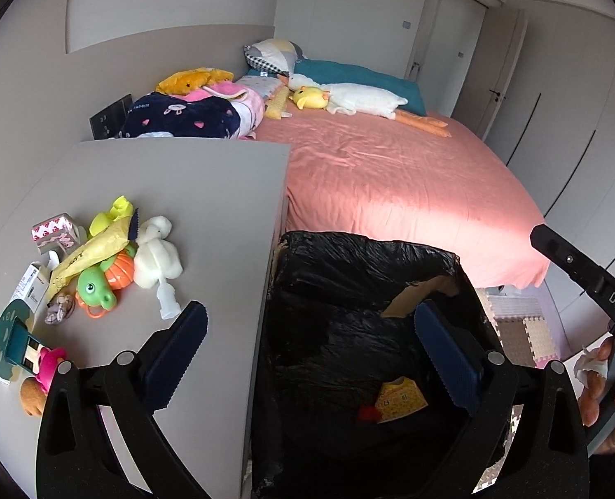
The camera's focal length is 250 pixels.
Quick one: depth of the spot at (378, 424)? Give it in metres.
It's about 0.368 m away.
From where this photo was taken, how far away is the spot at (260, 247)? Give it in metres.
The spot at (260, 247) sits about 0.251 m away.
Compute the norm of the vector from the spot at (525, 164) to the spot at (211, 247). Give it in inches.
Close to 101.5 in.
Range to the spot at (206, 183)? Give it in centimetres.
30.3 cm, roughly.
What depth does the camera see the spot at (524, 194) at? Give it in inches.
I'd say 43.1 in.
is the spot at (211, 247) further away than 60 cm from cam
nope
